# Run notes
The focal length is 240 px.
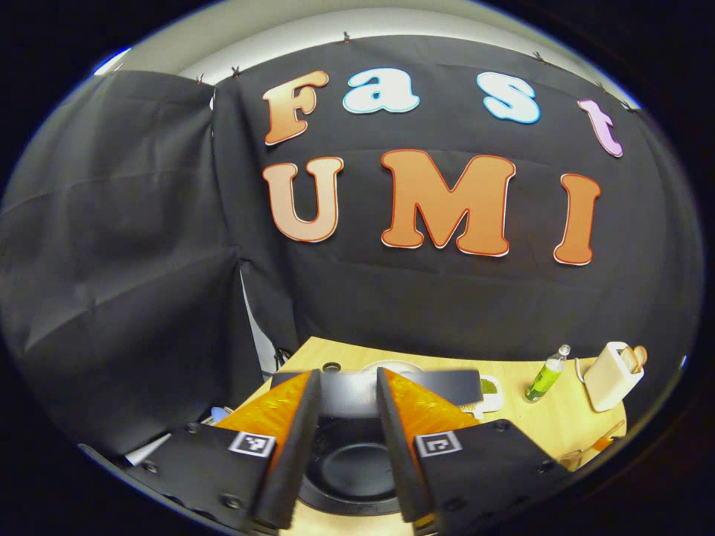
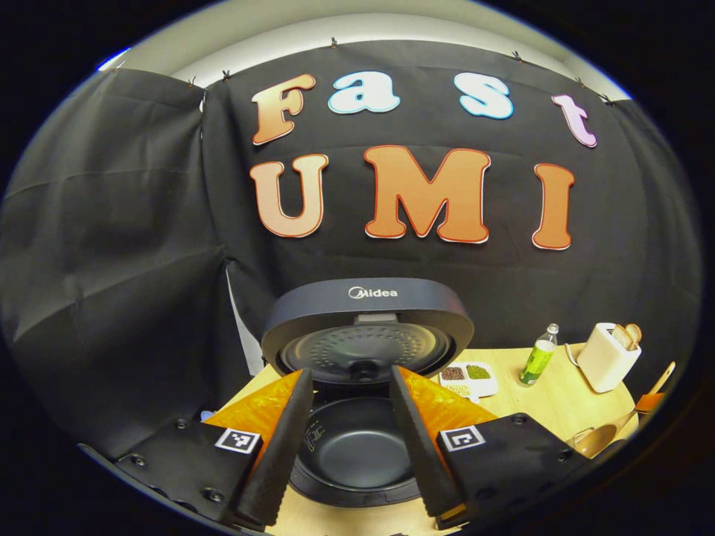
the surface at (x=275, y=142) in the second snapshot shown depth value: 73.9 centimetres
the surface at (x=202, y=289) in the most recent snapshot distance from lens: 84.8 centimetres
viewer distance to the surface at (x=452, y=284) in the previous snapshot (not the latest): 65.5 centimetres
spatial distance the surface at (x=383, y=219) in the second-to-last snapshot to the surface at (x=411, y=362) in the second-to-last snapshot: 50.4 centimetres
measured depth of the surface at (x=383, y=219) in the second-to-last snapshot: 67.6 centimetres
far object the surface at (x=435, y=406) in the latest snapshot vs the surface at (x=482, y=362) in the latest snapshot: the surface at (x=482, y=362) in the latest snapshot
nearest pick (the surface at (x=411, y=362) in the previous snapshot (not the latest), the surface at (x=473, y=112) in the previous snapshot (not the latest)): the surface at (x=473, y=112) in the previous snapshot (not the latest)
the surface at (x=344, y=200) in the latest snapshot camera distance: 71.9 centimetres
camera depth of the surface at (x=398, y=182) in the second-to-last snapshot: 61.2 centimetres
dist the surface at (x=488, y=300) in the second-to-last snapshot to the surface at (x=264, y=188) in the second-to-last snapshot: 93.6 centimetres
